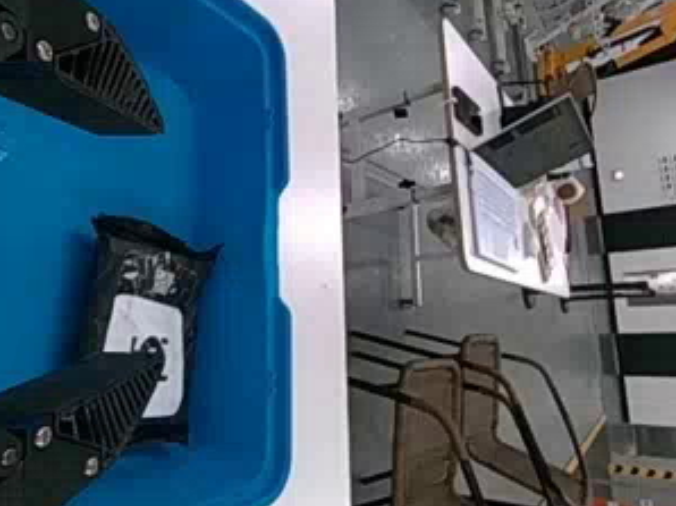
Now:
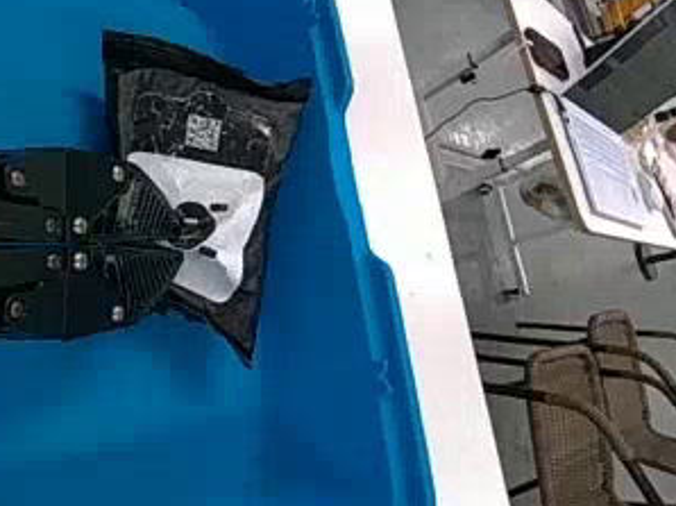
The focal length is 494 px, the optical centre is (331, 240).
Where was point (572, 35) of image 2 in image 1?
[495, 95]
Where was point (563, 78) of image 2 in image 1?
[477, 134]
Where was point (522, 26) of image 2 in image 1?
[451, 84]
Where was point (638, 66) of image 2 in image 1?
[536, 140]
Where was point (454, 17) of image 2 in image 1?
[406, 36]
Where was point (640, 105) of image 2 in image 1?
[535, 169]
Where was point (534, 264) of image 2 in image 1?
[429, 281]
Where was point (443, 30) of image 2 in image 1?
[393, 48]
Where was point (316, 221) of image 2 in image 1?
[246, 269]
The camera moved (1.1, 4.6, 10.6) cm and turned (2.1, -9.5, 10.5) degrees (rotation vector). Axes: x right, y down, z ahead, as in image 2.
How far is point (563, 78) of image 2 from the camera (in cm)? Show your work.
In image 1: (477, 134)
Lens distortion: small
With the camera's turn undone = (477, 134) rotated by (-2.1, 9.5, -10.5) degrees = (547, 113)
Parallax in y = 113 - 78 = 35 px
Pixels from centre = 113 - 240 = -127 px
Depth = (focal length · move down - pixels from centre · move ahead) / parallax = (494 · 4.6 - (-127) · 10.6) / 35 = (2272.4 - (-1346.2)) / 35 = 3618.6 / 35 = 103.4 cm
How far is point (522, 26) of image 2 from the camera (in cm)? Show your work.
In image 1: (451, 84)
Lens distortion: small
With the camera's turn undone = (451, 84) rotated by (-2.1, 9.5, -10.5) degrees = (509, 69)
Parallax in y = 69 - 26 = 43 px
Pixels from centre = 69 - 240 = -171 px
Depth = (focal length · move down - pixels from centre · move ahead) / parallax = (494 · 4.6 - (-171) · 10.6) / 43 = (2272.4 - (-1812.6)) / 43 = 4085 / 43 = 95.0 cm
